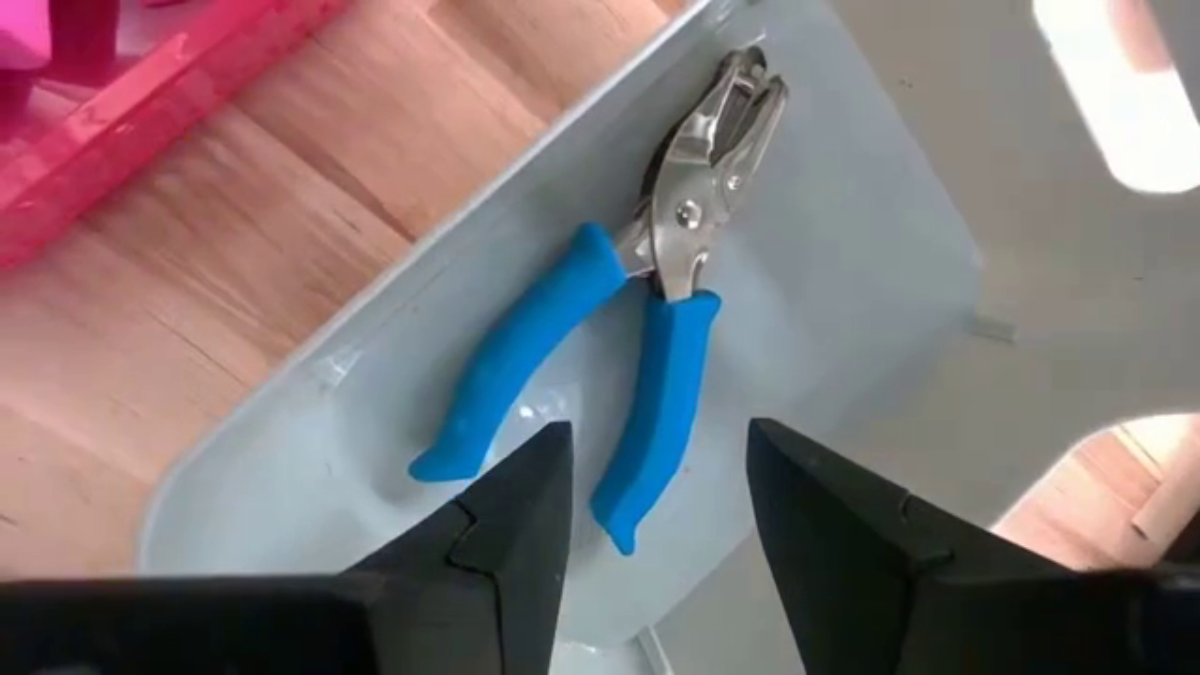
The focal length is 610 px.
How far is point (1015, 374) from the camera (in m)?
0.17
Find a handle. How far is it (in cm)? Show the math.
Pixel: (647, 458)
Edge pixels: (617, 548), (688, 299)
Size in the image = sqrt((688 - 617)**2 + (548 - 299)**2) = 259 px
True size ~ 7.1 cm
Depth = focal length * true size / size in the image = 610 * 7.1 / 259 = 16.7 cm
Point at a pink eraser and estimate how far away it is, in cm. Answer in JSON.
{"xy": [19, 62], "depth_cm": 11.9}
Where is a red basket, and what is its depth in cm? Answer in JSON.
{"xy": [126, 122], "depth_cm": 11.0}
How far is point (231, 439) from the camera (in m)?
0.15
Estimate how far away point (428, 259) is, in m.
0.15
